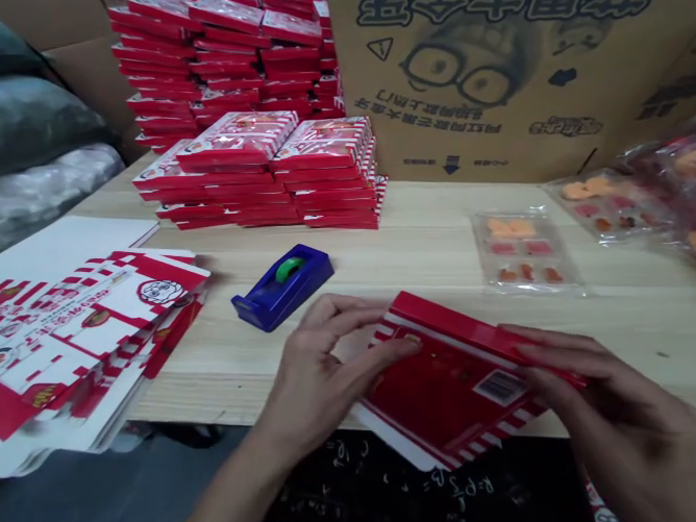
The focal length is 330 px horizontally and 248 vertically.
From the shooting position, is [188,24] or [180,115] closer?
[188,24]

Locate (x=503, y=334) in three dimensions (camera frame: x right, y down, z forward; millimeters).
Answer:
(101, 62, 219)

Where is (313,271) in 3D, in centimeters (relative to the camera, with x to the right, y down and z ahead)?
(-4.8, 1.8, 49.4)

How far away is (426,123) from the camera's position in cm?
55.6

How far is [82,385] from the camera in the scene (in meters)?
0.406

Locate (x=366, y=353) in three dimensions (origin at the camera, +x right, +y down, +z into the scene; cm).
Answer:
(1.5, 8.7, 25.7)

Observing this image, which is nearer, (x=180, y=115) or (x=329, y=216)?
(x=329, y=216)

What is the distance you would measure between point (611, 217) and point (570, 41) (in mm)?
383

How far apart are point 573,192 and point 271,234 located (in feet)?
1.961

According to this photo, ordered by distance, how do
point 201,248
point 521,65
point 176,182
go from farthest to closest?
1. point 201,248
2. point 176,182
3. point 521,65

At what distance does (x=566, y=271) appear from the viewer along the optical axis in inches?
19.08

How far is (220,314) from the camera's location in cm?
51.6

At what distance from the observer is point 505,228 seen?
56.1 cm

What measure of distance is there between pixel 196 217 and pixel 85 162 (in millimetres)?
665

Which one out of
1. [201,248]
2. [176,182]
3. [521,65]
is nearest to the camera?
[521,65]

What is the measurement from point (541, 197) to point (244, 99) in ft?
2.385

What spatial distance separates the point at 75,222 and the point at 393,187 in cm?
68.3

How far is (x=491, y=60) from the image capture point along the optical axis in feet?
1.392

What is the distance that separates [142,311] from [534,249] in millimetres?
579

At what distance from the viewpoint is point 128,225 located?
27.57 inches

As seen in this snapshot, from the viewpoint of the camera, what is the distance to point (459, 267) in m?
0.521

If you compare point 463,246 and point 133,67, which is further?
point 133,67

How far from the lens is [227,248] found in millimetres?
624
